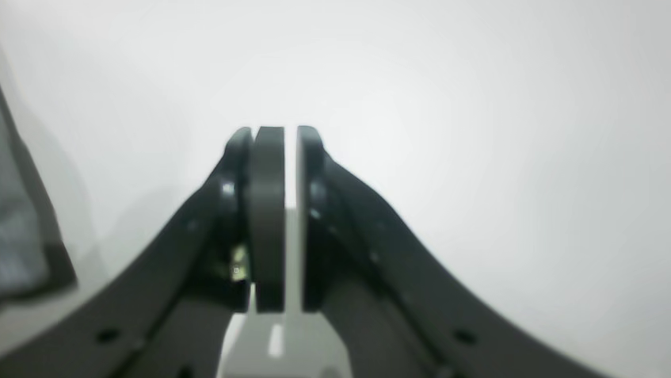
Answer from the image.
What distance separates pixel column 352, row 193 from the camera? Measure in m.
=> The depth is 0.090 meters.
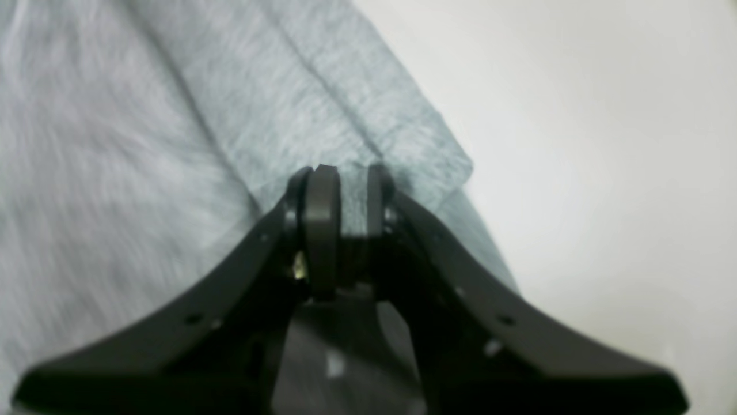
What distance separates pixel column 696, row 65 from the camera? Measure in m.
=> The depth is 0.116 meters.
